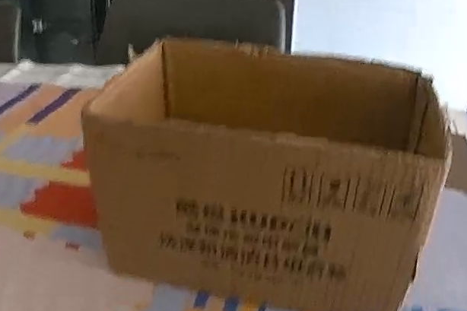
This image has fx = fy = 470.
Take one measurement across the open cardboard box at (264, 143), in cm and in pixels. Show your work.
Physical size ≈ 20.6 cm
Opposite edges: (244, 301), (277, 51)
Size in the image = √((277 − 244)² + (301 − 51)²) = 252 px
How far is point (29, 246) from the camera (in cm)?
39.7
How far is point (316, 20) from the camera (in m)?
1.389
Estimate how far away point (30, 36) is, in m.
1.817
